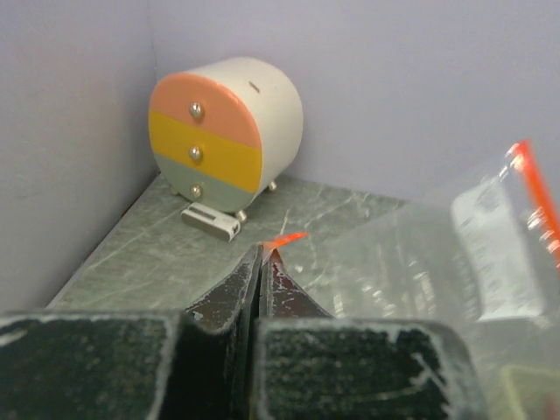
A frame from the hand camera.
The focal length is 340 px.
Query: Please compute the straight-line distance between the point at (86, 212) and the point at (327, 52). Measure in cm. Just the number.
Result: 49.6
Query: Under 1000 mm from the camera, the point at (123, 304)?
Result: Yes.
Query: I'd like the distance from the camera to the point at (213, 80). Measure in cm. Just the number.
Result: 49.8
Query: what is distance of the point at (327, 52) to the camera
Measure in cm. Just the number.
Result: 61.3
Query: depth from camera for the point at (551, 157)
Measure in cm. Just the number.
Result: 65.3
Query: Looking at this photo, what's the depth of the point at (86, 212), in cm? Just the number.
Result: 55.2
